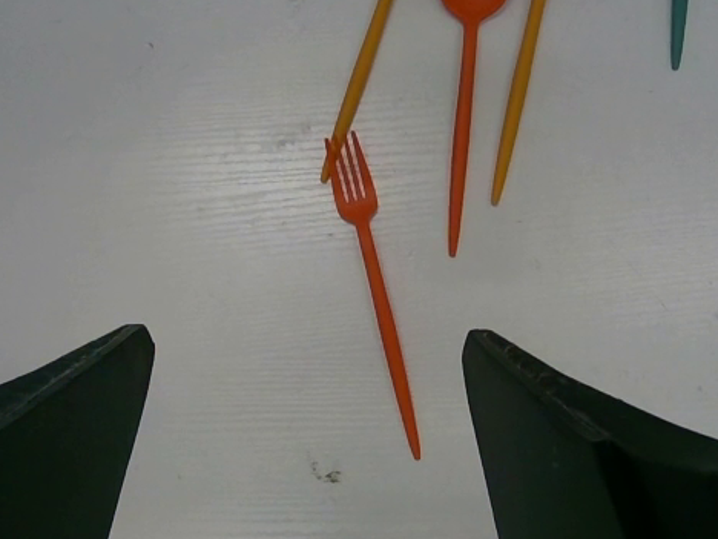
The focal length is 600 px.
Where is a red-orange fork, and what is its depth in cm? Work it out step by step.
Pixel: (379, 300)
Edges: (343, 147), (420, 456)
Span in pixels = sqrt((420 - 343)^2 + (456 - 147)^2) = 318 px
Physical span ≈ 17.1 cm
Depth = focal length * physical span / span in pixels = 600 * 17.1 / 318 = 32.3 cm
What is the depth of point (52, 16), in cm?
36.2
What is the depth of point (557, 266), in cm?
31.6
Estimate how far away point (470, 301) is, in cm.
31.9
